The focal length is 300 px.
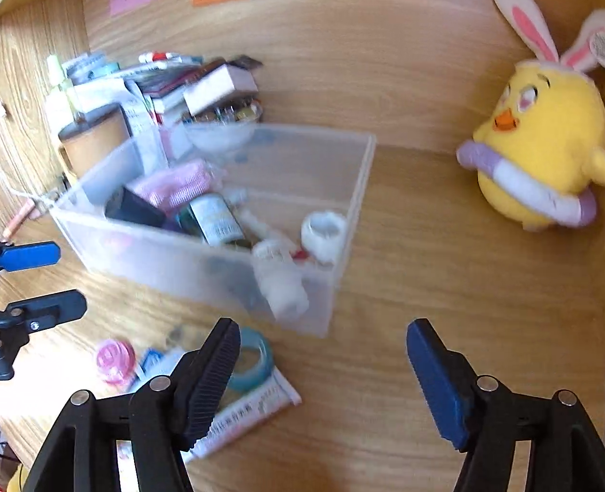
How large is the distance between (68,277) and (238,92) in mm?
293

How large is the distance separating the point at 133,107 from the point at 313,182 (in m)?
0.255

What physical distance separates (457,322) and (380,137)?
277mm

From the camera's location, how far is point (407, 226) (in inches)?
10.50

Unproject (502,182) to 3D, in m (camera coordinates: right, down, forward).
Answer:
(0.166, -0.055, 0.204)

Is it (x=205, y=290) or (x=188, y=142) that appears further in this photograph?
(x=188, y=142)

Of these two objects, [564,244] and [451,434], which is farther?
[564,244]

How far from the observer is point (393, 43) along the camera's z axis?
285mm

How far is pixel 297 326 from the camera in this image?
19.4 centimetres

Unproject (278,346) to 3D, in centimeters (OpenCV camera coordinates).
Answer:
(-1.6, 6.7, 19.2)

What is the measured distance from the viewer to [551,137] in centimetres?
17.2

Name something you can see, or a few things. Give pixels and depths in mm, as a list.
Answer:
- packet [250,417]: 148 mm

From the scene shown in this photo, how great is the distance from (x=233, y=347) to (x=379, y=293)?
0.464 feet

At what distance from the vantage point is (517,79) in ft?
0.666

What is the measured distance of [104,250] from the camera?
21.2 cm

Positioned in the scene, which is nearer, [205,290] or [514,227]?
[205,290]

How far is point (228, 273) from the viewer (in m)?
0.168

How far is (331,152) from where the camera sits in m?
0.264
